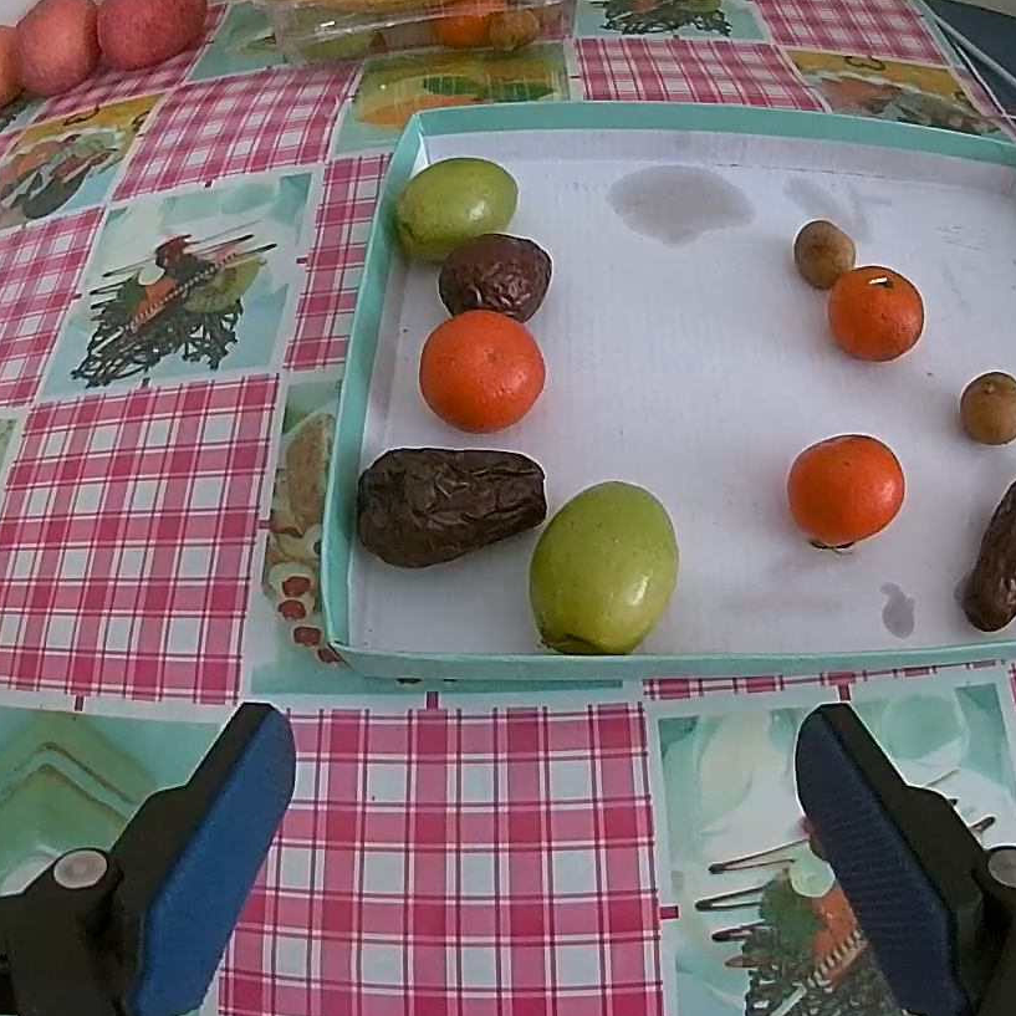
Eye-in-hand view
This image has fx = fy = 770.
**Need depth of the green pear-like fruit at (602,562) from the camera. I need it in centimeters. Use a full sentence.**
The depth of the green pear-like fruit at (602,562) is 19.5 cm.

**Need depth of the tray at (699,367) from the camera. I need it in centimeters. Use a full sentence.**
The depth of the tray at (699,367) is 26.0 cm.

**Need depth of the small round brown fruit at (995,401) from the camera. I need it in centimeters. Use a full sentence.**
The depth of the small round brown fruit at (995,401) is 22.7 cm.

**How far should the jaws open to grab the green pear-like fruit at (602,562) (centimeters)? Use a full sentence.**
Measured across, the green pear-like fruit at (602,562) comes to 3.9 cm.

